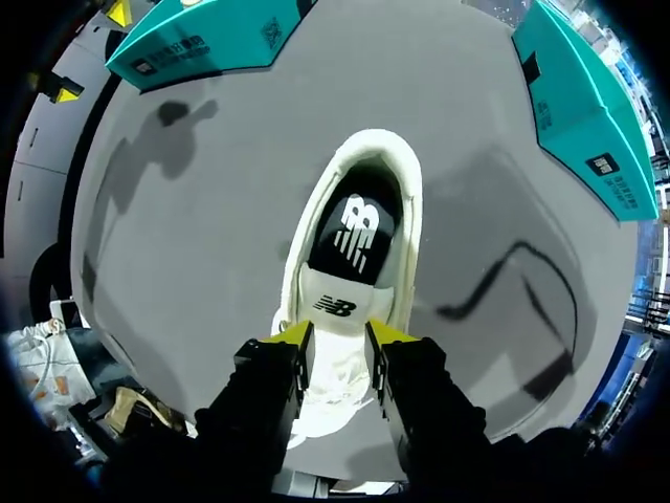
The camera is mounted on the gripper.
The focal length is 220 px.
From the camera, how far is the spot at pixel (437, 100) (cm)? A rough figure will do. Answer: ~21 centimeters.
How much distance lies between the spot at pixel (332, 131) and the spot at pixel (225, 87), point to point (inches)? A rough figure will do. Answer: ~8 inches.
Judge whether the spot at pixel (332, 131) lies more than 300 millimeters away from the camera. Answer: Nope.
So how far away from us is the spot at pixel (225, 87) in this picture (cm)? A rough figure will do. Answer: ~24 centimeters.
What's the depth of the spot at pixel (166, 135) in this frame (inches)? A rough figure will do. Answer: ~10 inches.
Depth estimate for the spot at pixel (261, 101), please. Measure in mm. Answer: ~230 millimeters.
